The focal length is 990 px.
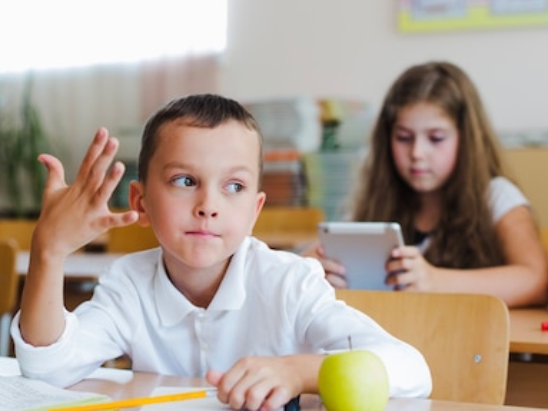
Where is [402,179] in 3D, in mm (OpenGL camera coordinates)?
(333, 67, -2578)

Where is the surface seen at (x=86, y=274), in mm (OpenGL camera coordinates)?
(-593, -217, -3128)

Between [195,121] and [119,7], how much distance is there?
441cm

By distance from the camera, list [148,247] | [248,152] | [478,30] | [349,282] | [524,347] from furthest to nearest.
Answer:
[478,30] > [148,247] > [349,282] > [524,347] > [248,152]

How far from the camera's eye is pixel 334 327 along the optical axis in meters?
1.36

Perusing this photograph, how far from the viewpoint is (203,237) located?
4.36 ft

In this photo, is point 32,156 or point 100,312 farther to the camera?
point 32,156

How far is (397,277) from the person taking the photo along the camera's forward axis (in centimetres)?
214

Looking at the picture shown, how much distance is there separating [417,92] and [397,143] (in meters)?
0.14

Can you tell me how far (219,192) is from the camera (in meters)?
1.33

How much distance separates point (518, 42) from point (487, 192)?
2299 millimetres

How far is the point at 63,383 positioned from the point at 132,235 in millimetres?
2617

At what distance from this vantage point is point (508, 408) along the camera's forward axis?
115 centimetres

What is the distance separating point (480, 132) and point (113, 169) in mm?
1498

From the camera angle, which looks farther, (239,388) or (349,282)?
(349,282)

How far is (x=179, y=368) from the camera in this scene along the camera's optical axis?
1.49 meters

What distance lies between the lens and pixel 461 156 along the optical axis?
8.16ft

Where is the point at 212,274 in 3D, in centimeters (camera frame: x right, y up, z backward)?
(-9, -10, -146)

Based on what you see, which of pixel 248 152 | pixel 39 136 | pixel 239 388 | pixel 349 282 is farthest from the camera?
pixel 39 136

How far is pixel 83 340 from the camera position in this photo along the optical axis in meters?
1.41

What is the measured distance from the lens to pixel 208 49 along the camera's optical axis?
211 inches

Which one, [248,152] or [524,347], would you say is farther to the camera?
[524,347]

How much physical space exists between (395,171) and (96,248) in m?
2.48
